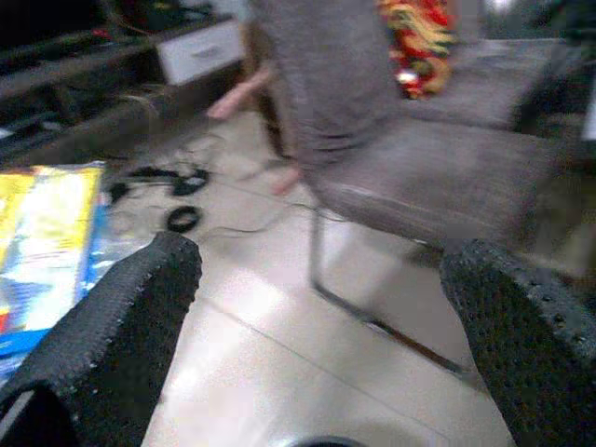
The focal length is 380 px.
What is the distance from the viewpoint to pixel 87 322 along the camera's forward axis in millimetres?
62

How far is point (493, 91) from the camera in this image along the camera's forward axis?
100.7 centimetres

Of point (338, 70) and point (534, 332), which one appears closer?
point (534, 332)

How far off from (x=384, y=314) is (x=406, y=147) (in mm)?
428

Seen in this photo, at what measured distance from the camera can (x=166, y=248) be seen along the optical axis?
8.5cm

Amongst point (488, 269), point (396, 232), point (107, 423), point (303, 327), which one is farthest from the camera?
point (303, 327)

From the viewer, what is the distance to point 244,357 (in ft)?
3.132

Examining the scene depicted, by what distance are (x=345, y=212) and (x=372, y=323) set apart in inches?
13.07

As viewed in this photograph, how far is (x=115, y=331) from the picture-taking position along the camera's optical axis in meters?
0.061

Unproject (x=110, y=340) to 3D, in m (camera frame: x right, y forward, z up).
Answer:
(-0.030, 0.060, -0.019)

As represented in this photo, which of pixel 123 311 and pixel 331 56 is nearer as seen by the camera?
pixel 123 311

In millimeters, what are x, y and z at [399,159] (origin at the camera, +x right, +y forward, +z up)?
(218, 832, 138)

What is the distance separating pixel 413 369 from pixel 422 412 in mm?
93

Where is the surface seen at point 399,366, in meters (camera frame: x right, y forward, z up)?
(0.228, 0.870, -0.334)

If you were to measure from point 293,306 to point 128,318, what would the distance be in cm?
100.9

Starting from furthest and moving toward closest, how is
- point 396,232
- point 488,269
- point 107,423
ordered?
point 396,232, point 488,269, point 107,423

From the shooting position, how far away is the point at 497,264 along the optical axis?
0.080 m

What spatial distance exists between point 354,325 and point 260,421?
31.8 centimetres

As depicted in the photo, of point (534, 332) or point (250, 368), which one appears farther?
point (250, 368)

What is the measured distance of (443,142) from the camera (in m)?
0.852

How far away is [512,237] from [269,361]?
0.620m

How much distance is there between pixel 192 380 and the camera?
930mm

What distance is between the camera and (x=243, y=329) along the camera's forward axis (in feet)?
3.352
